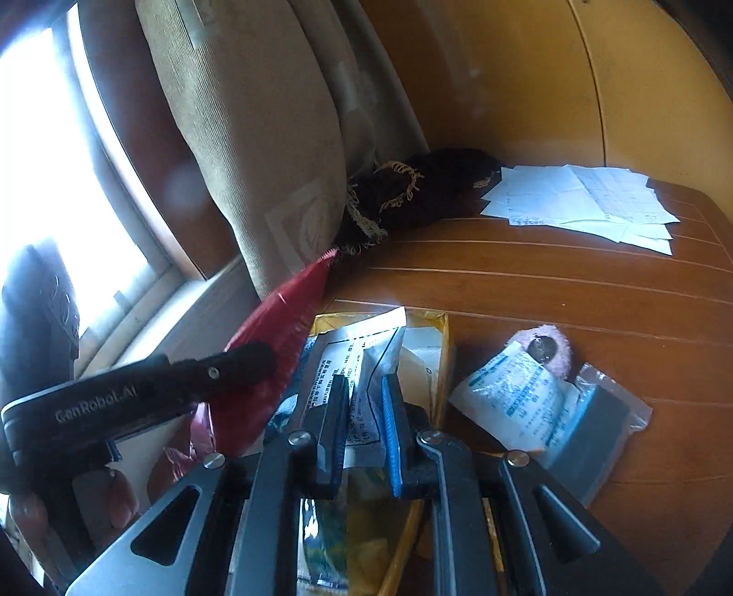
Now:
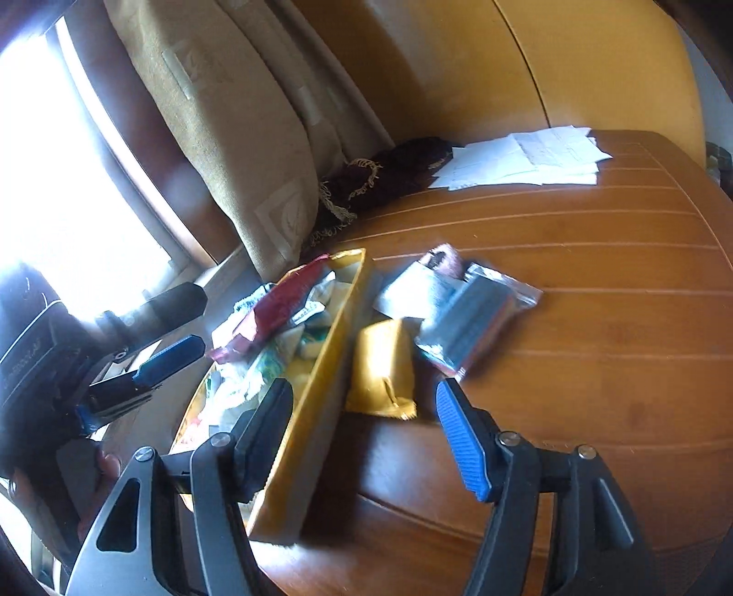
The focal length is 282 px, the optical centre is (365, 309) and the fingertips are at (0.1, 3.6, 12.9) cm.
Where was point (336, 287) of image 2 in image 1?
[402, 366]
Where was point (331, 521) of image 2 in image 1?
out of view
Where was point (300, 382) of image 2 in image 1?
[372, 555]
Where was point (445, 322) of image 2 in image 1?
[567, 455]
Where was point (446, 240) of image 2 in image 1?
[525, 303]
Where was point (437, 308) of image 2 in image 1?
[550, 427]
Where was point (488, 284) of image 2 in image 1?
[611, 402]
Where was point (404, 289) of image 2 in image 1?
[505, 389]
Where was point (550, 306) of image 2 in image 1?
[659, 428]
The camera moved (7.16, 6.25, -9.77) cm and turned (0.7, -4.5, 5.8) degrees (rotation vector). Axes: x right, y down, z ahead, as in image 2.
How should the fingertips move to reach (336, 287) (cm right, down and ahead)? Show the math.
Same point in image 1: (402, 366)
Lens distortion: small
Without the rotation = (402, 366) rotated by (-0.7, 4.5, -5.8) degrees = (431, 365)
Parallax in x = 431 - 336 = 95 px
Pixels from centre = 431 - 365 = 66 px
Depth = (focal length * move right - pixels from centre * move ahead) / parallax = (282 * 7.16 - 66 * (-9.77)) / 95 = (2019.12 - (-644.82)) / 95 = 2663.94 / 95 = 28.0 cm
Right of the camera = (x - centre x) * depth / focal length = (336 - 365) * 28.0 / 282 = -2.9 cm
Down from the camera = (y - centre y) * depth / focal length = (287 - 309) * 28.0 / 282 = -2.2 cm
From the fingertips = (right, down, depth) - fingertips = (-2.9, -2.2, 28.0) - (0.1, 3.6, 12.9) = (-3.0, -5.8, 15.1) cm
Is that point where the fingertips would close? no
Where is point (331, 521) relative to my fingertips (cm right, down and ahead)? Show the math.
Same point in image 1: out of view, so can't triangulate
Depth by eye ~ 15.4 cm
Right of the camera ~ -2.3 cm
Down from the camera ~ 14.8 cm
From the fingertips = (right, down, depth) - fingertips = (-2.3, 14.8, 15.4) - (0.1, 3.6, 12.9) = (-2.4, 11.2, 2.5) cm
Is that point where the fingertips would close? no
